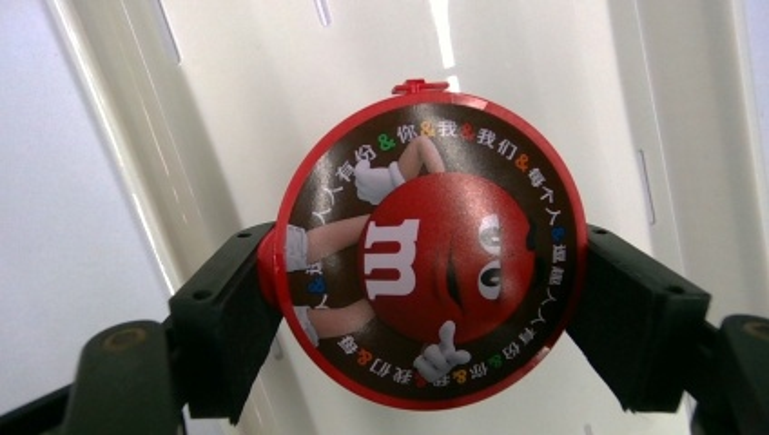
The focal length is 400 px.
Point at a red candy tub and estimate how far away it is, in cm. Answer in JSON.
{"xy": [421, 245], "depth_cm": 6.6}
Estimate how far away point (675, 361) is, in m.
0.07
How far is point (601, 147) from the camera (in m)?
0.16
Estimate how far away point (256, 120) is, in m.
0.14
